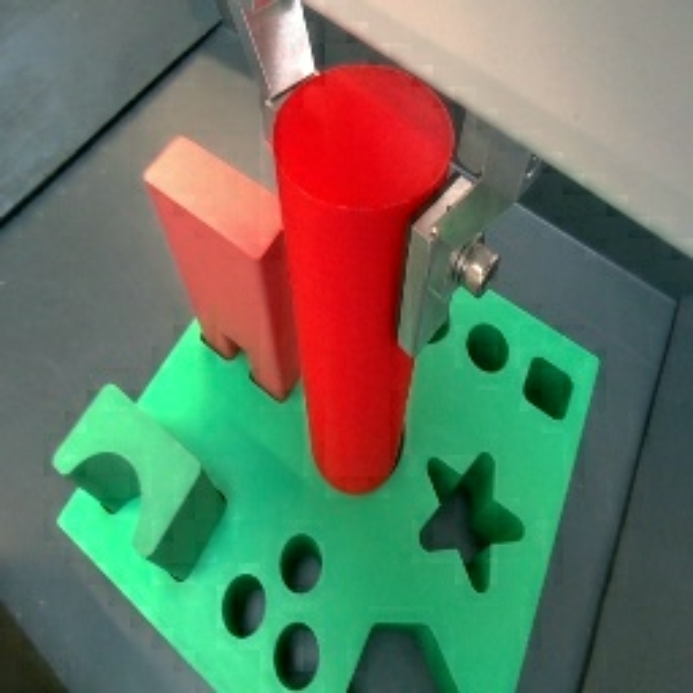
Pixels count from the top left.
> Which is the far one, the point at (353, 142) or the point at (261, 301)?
the point at (261, 301)
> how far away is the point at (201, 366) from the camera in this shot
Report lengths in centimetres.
25.8 cm
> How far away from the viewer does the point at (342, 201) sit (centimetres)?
10.6 cm
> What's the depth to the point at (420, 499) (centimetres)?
23.1 cm
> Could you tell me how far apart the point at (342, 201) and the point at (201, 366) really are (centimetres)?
17.8 cm
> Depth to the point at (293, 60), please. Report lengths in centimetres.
13.1 cm
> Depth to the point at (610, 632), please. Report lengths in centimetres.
24.2 cm
